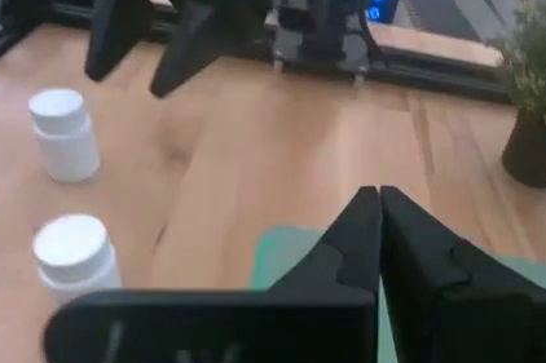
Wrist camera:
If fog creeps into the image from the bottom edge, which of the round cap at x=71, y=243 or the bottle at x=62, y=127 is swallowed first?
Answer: the round cap
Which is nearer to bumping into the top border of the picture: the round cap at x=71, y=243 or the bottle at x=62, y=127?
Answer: the bottle
